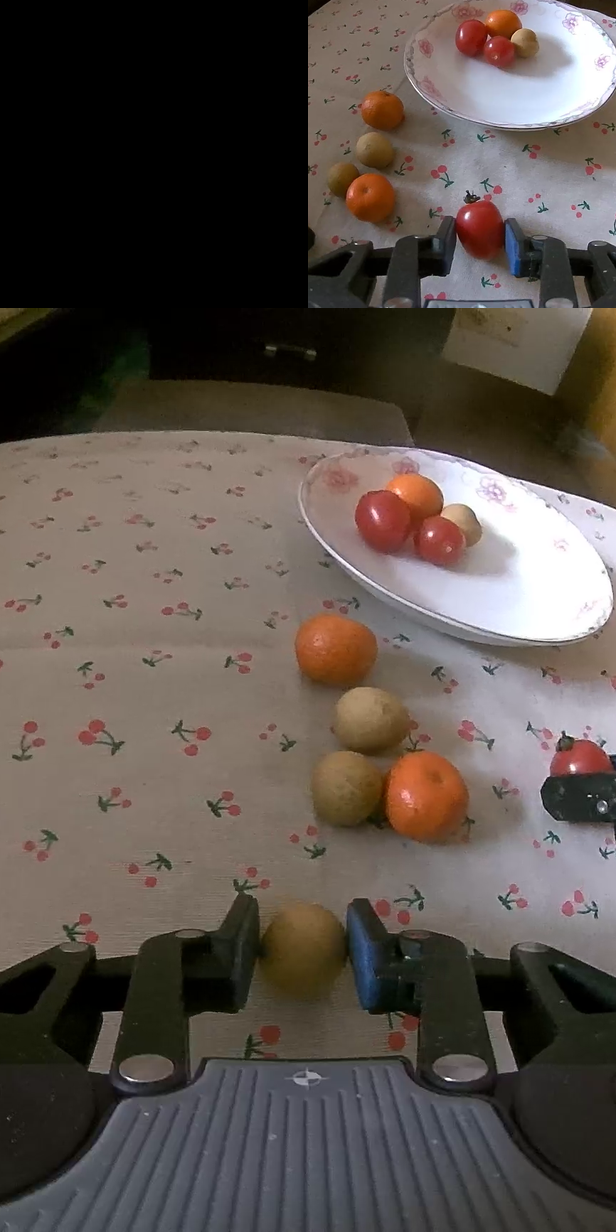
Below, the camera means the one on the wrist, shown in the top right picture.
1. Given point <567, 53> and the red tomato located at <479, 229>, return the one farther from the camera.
point <567, 53>
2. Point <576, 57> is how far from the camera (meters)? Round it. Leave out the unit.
0.24
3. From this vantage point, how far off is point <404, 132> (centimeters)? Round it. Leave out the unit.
22
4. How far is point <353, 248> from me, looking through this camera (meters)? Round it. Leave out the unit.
0.08
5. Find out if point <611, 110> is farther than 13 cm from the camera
Yes.
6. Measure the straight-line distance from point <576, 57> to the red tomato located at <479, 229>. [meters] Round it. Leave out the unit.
0.19
